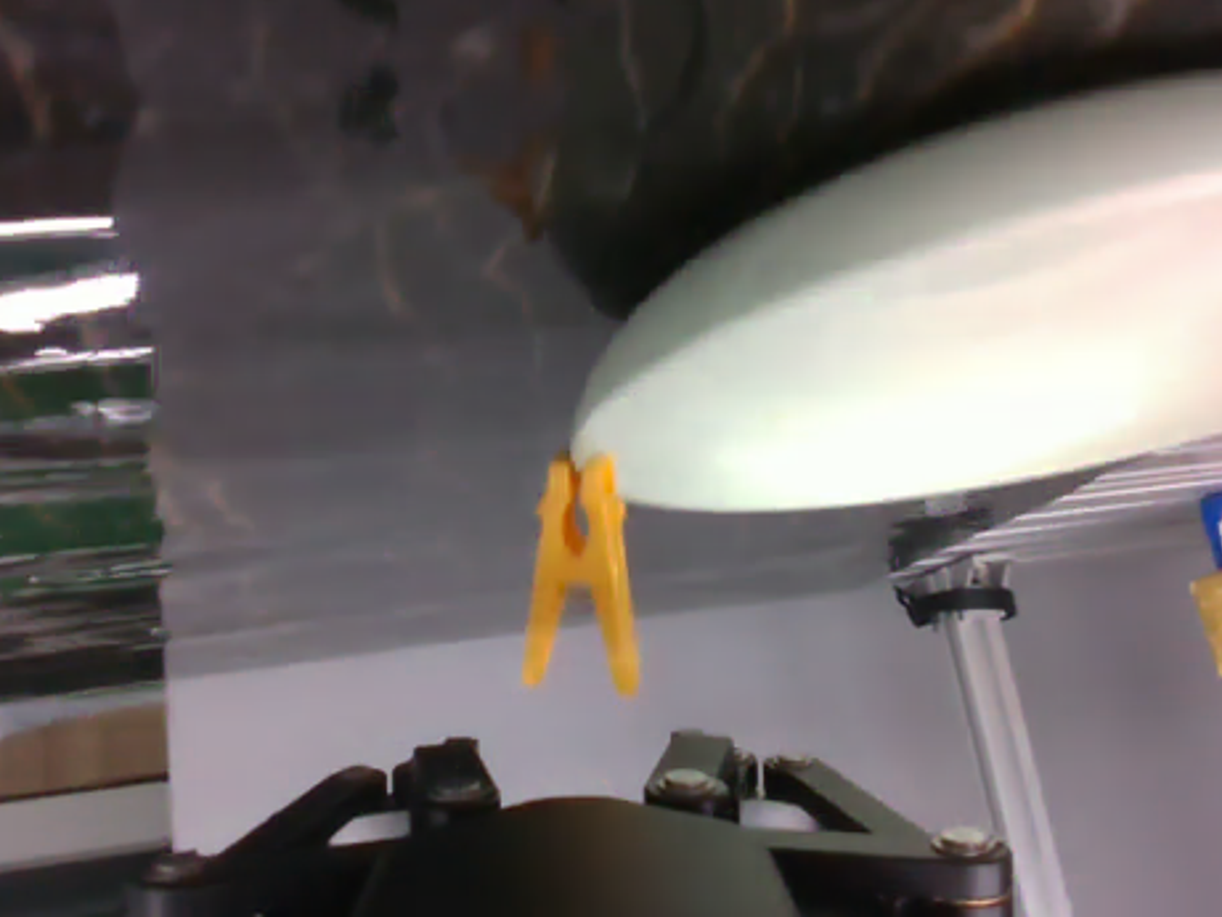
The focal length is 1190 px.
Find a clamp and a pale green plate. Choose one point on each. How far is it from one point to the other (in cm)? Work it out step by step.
Clamp: at (584, 573), depth ≈ 26.7 cm
Pale green plate: at (1011, 279), depth ≈ 26.0 cm
Offset in the image plane ≈ 11.3 cm
Depth offset = 26.7 - 26.0 = 0.7 cm
Straight-line distance = √(offset in the image plane² + depth offset²) = √(11.3² + 0.7²) = 11.3 cm
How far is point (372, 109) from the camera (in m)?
0.166
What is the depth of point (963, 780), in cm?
93.5
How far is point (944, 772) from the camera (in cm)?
93.4
